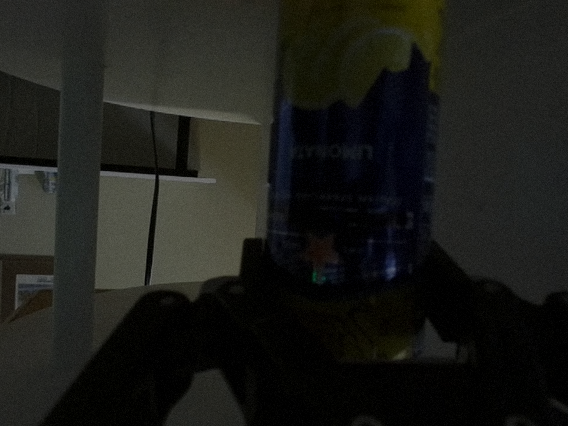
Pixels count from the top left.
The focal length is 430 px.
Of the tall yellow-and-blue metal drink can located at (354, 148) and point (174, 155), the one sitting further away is point (174, 155).
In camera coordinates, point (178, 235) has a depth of 232.0 centimetres.
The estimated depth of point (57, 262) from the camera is 33.2 centimetres.
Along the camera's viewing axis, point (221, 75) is 34.9 centimetres out.
